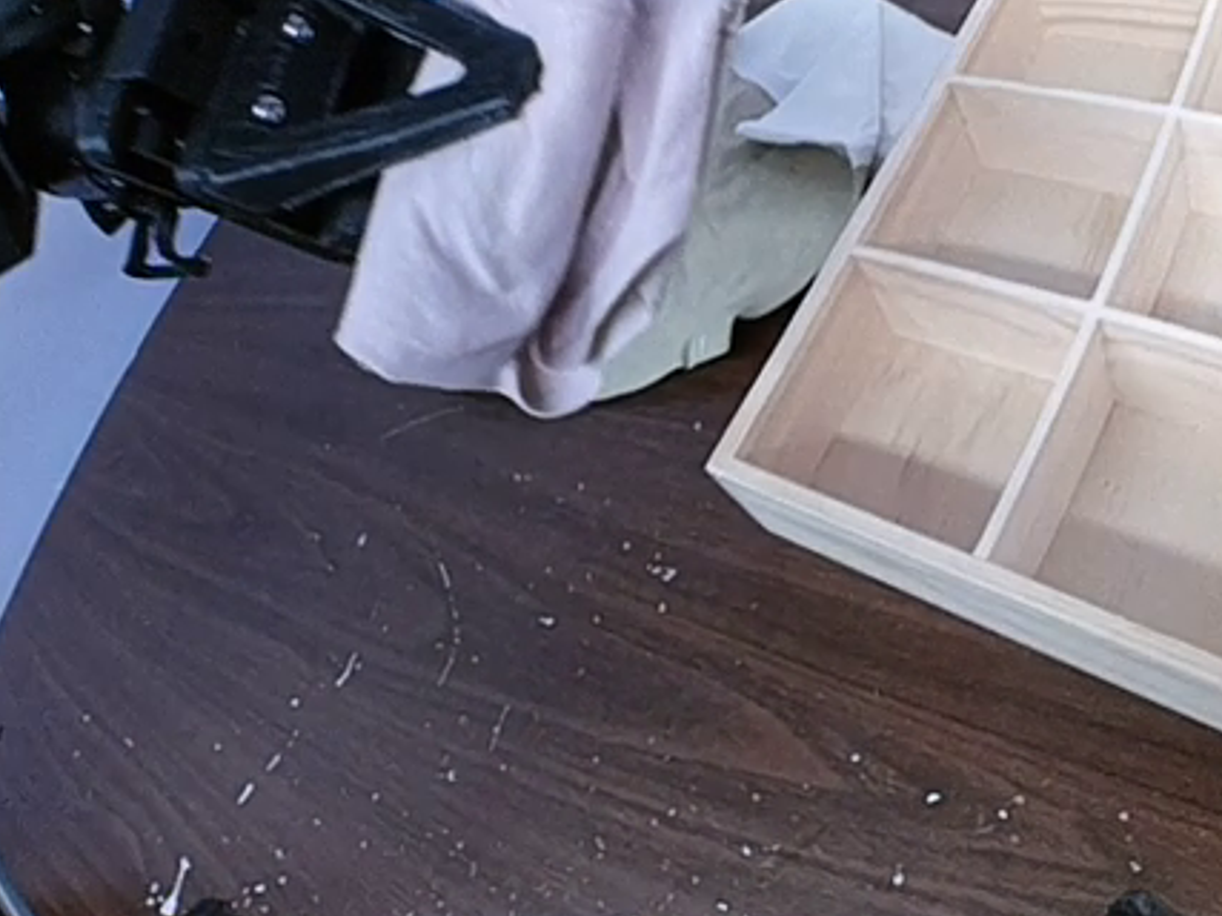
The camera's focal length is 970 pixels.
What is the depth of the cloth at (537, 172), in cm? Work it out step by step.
True size ≈ 5.2 cm
Edge pixels: (450, 147), (687, 215)
Apparent size = √((687 - 450)² + (215 - 147)²) = 247 px
Distance = focal length · true size / apparent size = 970 · 5.2 / 247 = 20.4 cm
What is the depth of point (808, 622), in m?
0.31
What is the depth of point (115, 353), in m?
0.67
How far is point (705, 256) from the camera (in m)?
0.40
